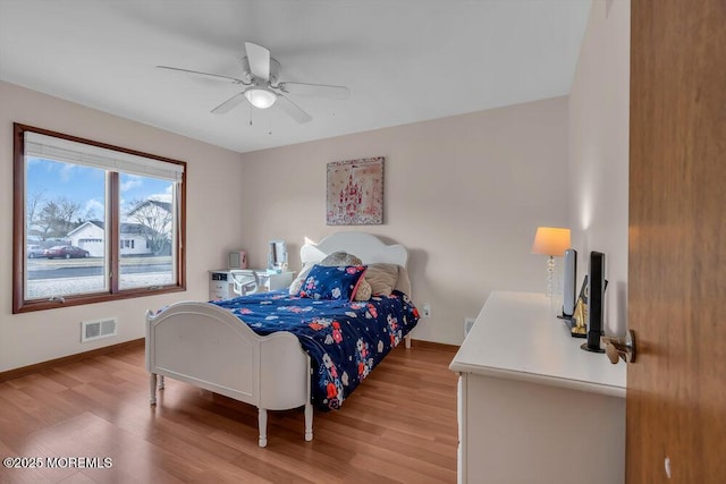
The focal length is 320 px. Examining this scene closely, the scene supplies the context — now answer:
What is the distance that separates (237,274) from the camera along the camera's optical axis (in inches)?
159

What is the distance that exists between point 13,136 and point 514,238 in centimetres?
444

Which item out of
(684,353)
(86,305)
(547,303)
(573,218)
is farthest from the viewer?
(86,305)

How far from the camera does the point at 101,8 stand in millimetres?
1771

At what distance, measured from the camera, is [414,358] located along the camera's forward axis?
3.13 meters

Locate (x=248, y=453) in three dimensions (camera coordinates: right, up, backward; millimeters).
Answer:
(-627, -1168, -1755)

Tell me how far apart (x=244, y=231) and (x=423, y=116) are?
9.75ft

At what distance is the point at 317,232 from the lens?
13.3 ft

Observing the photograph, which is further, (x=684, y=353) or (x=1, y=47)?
(x=1, y=47)

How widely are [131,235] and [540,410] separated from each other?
4.05 metres

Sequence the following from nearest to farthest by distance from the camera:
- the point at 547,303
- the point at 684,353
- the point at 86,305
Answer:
1. the point at 684,353
2. the point at 547,303
3. the point at 86,305

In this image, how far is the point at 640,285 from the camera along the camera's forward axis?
71cm

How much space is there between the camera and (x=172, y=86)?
104 inches

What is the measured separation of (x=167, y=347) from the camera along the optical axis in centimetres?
216

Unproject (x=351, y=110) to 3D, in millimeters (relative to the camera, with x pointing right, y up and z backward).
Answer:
(-117, 1290, -3125)

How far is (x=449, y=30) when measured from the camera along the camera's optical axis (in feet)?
6.33

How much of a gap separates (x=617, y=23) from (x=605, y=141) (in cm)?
45

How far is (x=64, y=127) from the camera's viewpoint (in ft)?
9.55

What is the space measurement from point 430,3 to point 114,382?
351 cm

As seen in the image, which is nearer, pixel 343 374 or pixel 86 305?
pixel 343 374

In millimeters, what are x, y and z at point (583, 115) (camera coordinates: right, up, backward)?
(1388, 799, -2006)

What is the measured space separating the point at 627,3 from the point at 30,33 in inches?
124

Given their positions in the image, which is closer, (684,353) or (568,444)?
(684,353)
